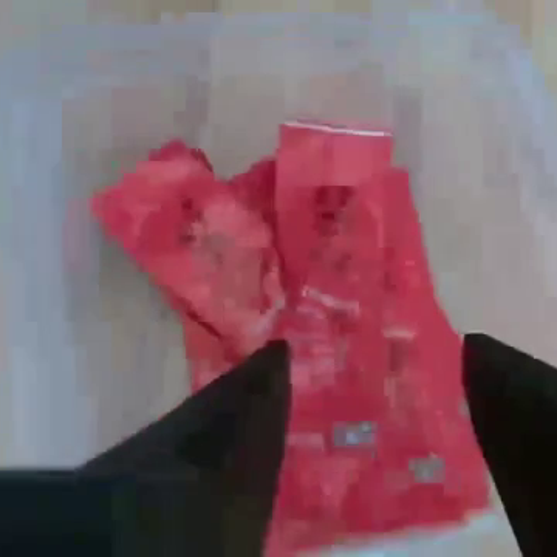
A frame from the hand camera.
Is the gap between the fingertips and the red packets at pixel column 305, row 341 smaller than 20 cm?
Yes.
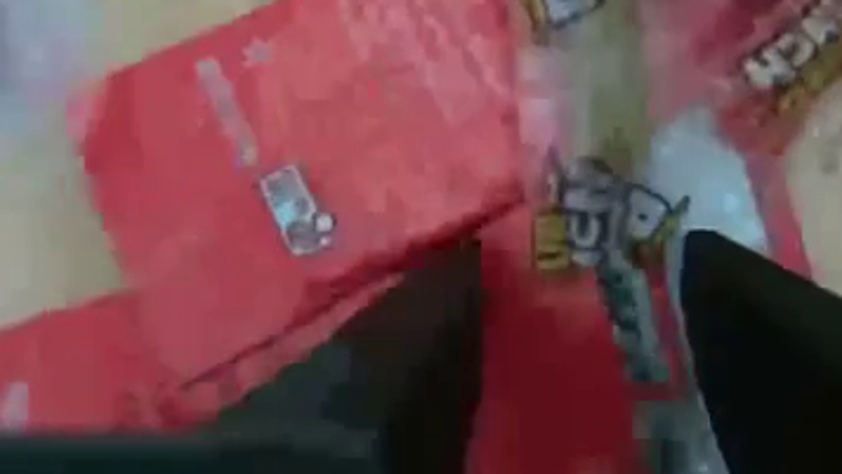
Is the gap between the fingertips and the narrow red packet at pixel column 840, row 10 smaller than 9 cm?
Yes.
